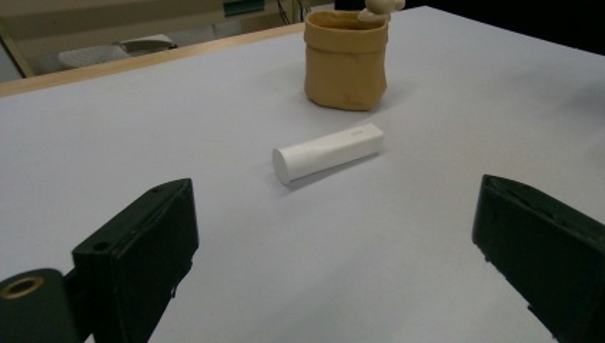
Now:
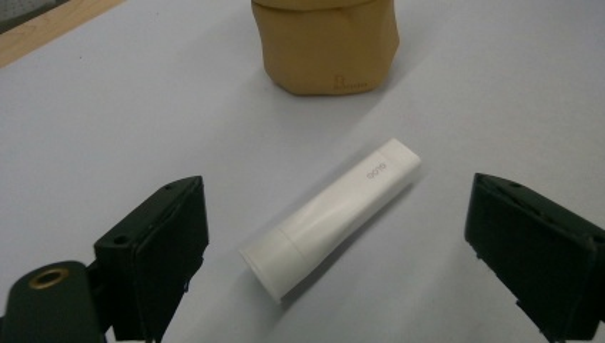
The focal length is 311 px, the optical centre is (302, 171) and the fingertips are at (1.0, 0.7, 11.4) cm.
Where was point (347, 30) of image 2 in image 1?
[354, 68]
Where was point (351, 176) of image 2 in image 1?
[342, 132]
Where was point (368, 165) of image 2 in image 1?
[353, 129]
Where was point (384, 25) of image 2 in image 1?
[376, 69]
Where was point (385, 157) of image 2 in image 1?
[364, 129]
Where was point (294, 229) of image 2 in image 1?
[307, 145]
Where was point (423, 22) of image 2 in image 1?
[407, 86]
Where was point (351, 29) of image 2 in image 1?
[357, 67]
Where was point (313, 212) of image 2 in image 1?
[318, 142]
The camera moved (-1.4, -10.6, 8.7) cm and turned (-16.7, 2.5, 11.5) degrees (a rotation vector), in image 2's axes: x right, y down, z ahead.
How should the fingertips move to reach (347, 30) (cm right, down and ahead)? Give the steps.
In image 1: (354, 68)
Lens distortion: small
Corrected for the turn = (354, 68) rotated by (16.7, -2.5, -11.5) degrees = (312, -54)
Disparity in y = -54 - 30 = -84 px
Pixels from centre = -54 - 171 = -225 px
Depth = (focal length * move down - pixels from centre * move ahead) / disparity = (311 * (-10.6) - (-225) * 8.7) / (-84) = (-3296.6 - (-1957.5)) / (-84) = -1339.1 / (-84) = 15.9 cm
Right of the camera = (x - centre x) * depth / focal length = (347 - 302) * 15.9 / 311 = 2.3 cm
Down from the camera = (y - centre y) * depth / focal length = (30 - 171) * 15.9 / 311 = -7.2 cm
Offset = (right, down, depth) - fingertips = (2.3, -7.2, 15.9) - (1.0, 0.7, 11.4) = (1.3, -7.9, 4.5) cm
Would closing now pinch that exact spot? no
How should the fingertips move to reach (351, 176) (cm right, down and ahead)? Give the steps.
In image 1: (342, 132)
Lens distortion: small
Corrected for the turn = (342, 132) rotated by (16.7, -2.5, -11.5) degrees = (312, 28)
Disparity in y = 28 - 176 = -148 px
Pixels from centre = 28 - 171 = -143 px
Depth = (focal length * move down - pixels from centre * move ahead) / disparity = (311 * (-10.6) - (-143) * 8.7) / (-148) = (-3296.6 - (-1244.1)) / (-148) = -2052.5 / (-148) = 13.9 cm
Right of the camera = (x - centre x) * depth / focal length = (351 - 302) * 13.9 / 311 = 2.2 cm
Down from the camera = (y - centre y) * depth / focal length = (176 - 171) * 13.9 / 311 = 0.2 cm
Offset = (right, down, depth) - fingertips = (2.2, 0.2, 13.9) - (1.0, 0.7, 11.4) = (1.2, -0.5, 2.5) cm
Would closing now pinch that exact spot? no
